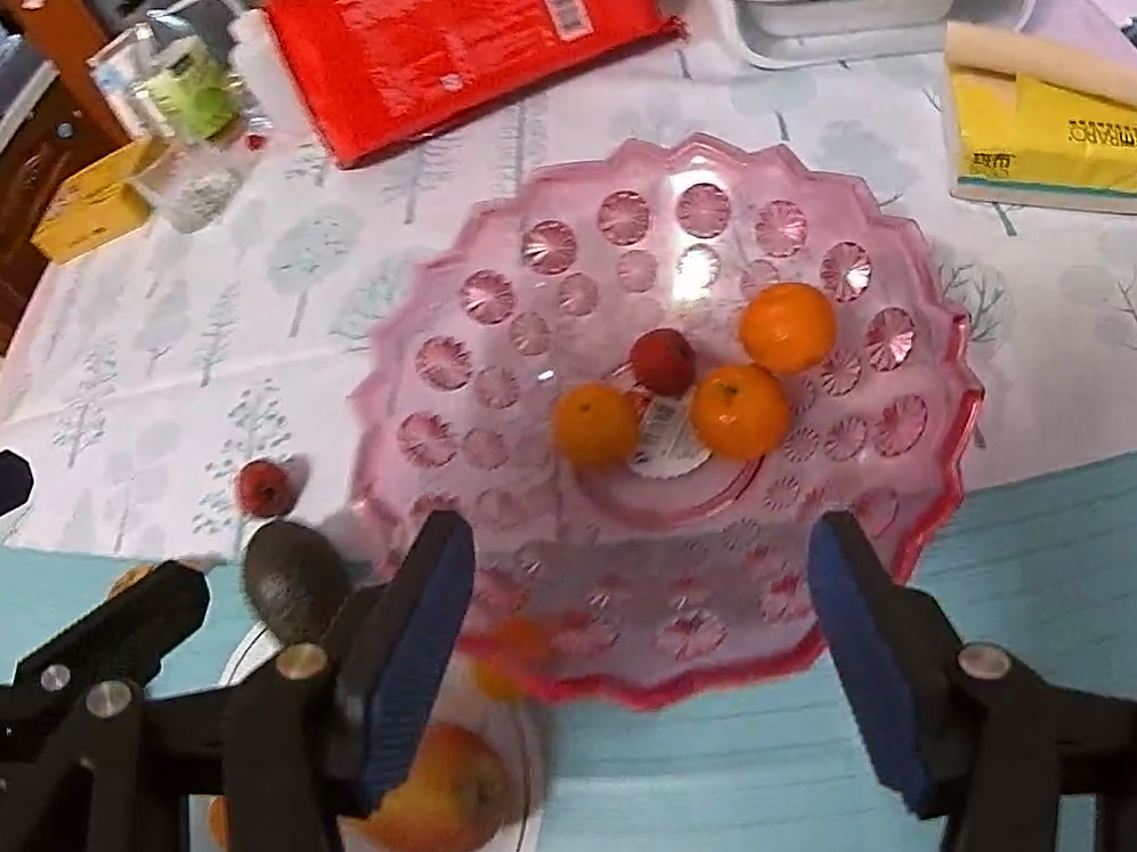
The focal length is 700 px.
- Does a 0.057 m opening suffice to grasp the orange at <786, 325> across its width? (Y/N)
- Y
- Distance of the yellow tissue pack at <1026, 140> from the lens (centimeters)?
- approx. 34.1 cm
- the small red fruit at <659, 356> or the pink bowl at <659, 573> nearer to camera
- the pink bowl
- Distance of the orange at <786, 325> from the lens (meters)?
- approx. 0.305 m
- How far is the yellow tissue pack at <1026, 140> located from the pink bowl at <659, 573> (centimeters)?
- approx. 30.5 cm
